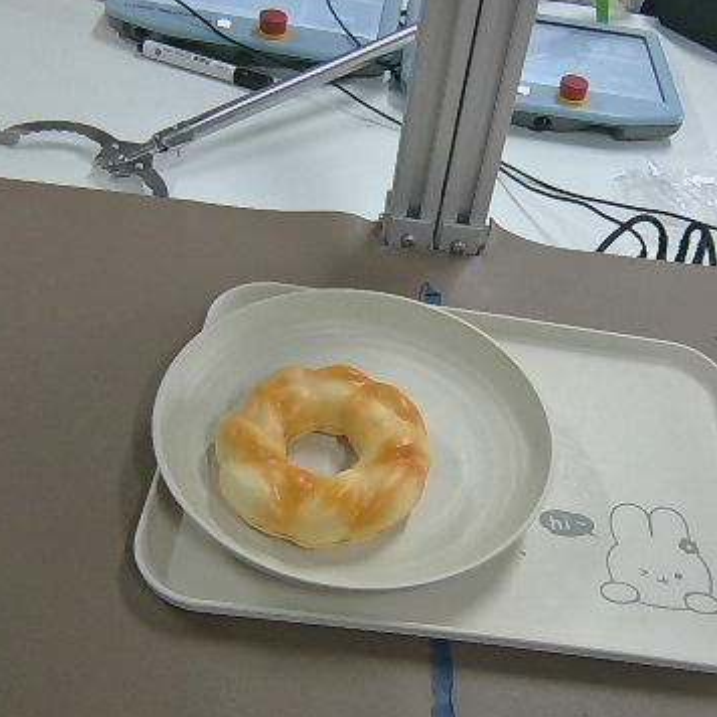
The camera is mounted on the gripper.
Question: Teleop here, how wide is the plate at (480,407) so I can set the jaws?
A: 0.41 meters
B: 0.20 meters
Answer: B

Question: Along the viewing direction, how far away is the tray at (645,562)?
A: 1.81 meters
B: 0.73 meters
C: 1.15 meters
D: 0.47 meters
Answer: D

